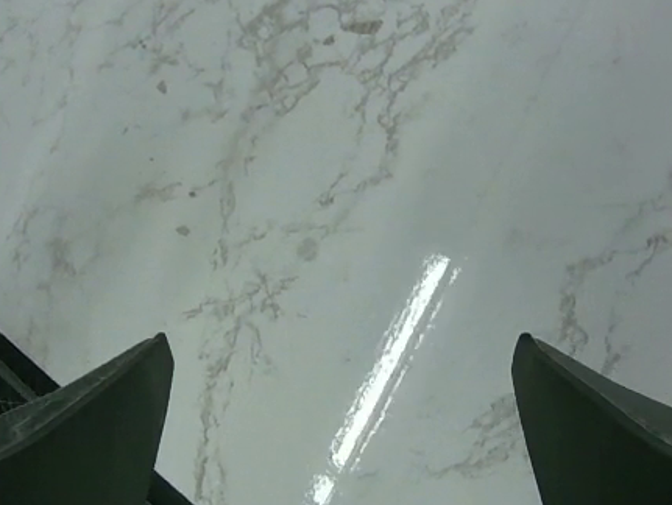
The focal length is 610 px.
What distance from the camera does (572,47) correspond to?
304 millimetres

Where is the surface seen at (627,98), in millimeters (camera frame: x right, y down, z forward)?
(140, -73, 289)

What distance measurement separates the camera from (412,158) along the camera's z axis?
33.3 cm

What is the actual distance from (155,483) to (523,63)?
12.85 inches

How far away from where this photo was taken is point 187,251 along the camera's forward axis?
0.391 meters

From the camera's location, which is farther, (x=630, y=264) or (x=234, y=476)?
(x=234, y=476)

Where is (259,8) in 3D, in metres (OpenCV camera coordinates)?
(-0.049, -0.156, 0.394)

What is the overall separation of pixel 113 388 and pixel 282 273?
9.64 inches

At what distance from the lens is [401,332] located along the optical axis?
321 millimetres

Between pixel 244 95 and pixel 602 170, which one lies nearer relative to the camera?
pixel 602 170

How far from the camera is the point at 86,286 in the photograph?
42.5 cm

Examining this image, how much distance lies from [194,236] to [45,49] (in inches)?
8.67

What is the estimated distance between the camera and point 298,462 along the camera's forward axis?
336mm

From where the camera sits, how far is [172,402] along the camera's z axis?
379mm

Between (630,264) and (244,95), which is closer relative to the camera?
(630,264)

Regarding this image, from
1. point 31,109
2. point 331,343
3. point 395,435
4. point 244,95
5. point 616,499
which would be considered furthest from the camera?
point 31,109

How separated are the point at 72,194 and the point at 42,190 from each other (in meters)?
0.032

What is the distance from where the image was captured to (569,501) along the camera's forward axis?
0.112m

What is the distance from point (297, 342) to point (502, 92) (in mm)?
175

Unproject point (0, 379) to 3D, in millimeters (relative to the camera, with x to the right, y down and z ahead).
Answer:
(-247, 94, 447)

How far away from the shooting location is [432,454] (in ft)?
0.999

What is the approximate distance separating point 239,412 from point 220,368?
2.9 cm

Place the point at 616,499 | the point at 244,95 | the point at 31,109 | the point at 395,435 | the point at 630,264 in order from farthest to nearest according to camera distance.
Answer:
1. the point at 31,109
2. the point at 244,95
3. the point at 395,435
4. the point at 630,264
5. the point at 616,499
